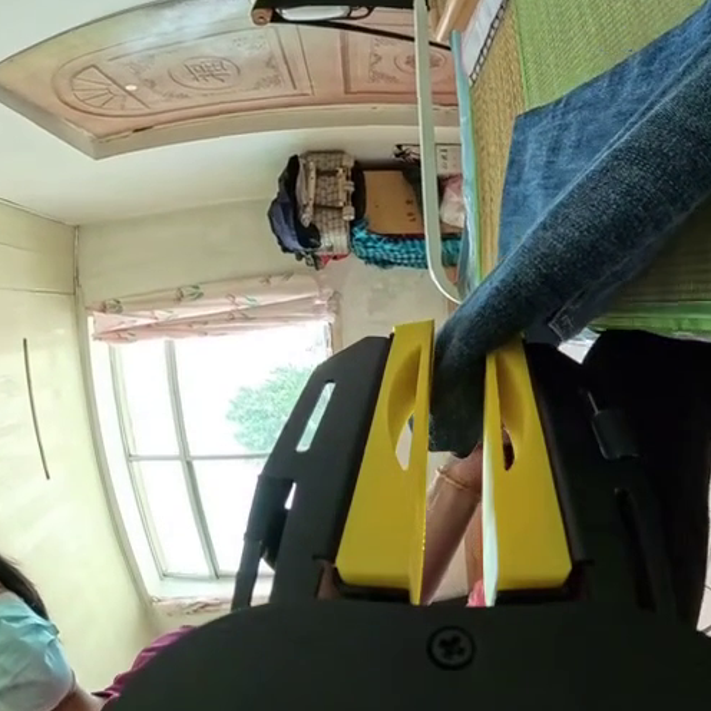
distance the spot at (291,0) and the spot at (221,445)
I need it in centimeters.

about 364 cm

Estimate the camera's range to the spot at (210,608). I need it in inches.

about 150 in

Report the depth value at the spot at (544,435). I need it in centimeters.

about 8 cm

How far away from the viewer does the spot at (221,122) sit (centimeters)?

about 208 cm

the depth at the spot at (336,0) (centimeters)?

about 102 cm

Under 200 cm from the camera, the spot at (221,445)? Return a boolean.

false

